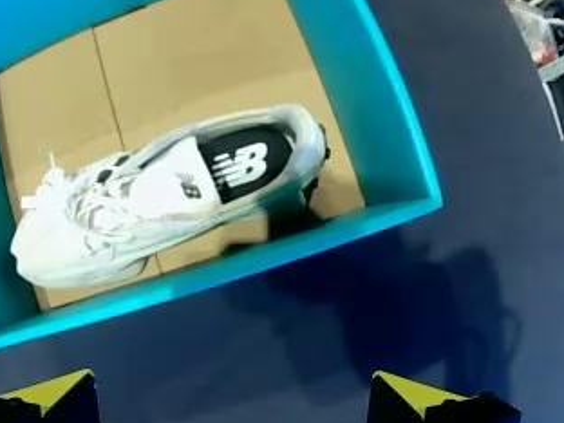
Input: Camera-to-surface at 299,17 range? Give it in mm. Leave out the unit.
Output: 361
Input: Looking at this photo, what's the depth of the surface at 528,230? Give it in mm. Leave out the unit.
Output: 397
Input: depth check: the surface at 300,366 vs the surface at 295,163, which is farther
Output: surface at 300,366
Input: Camera distance of the surface at 35,11? Give it in mm. Leave out the unit.
Output: 278
Input: Checking: how far is the surface at 295,163 from the surface at 300,366? Give it in mm. Leave out the unit.
Output: 215
